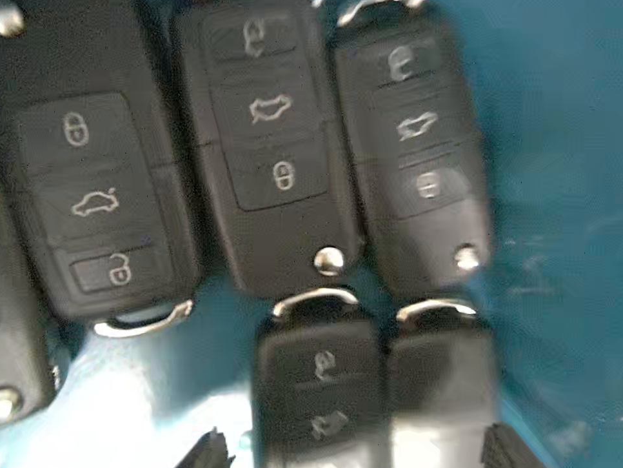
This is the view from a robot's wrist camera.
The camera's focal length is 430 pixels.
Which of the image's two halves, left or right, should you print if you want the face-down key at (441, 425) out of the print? left
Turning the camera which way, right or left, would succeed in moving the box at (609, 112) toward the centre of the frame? right
